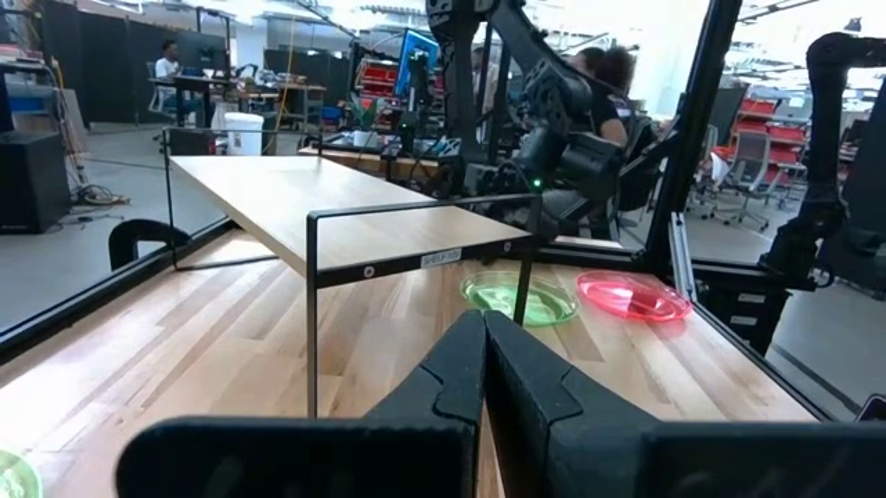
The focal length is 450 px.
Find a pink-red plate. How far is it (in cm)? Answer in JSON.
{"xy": [629, 295], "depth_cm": 66.2}
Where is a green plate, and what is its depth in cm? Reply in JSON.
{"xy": [487, 288], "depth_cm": 63.4}
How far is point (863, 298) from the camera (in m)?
3.421
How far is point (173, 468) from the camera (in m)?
0.034
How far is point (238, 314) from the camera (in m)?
0.498
